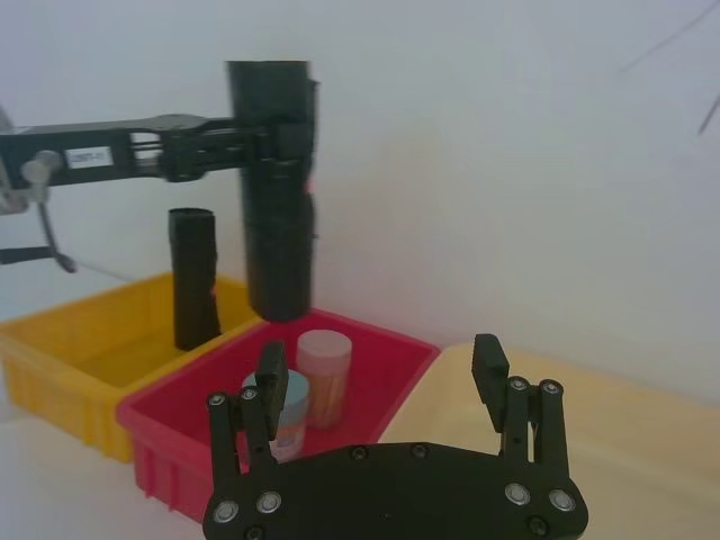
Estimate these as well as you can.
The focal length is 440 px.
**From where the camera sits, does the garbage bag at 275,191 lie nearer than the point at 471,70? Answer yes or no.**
yes

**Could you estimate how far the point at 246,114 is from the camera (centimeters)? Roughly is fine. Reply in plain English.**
The estimated depth of the point at 246,114 from the camera is 24 centimeters.

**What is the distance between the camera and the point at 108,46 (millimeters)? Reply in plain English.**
The distance between the lens and the point at 108,46 is 585 millimeters.

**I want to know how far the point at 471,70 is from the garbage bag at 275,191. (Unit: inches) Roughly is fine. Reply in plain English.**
Taking depth into account, the point at 471,70 and the garbage bag at 275,191 are 10 inches apart.

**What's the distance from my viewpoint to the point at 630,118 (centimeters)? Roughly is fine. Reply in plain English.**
The camera sees the point at 630,118 at a depth of 36 centimeters.

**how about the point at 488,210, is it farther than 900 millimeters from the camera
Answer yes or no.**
no

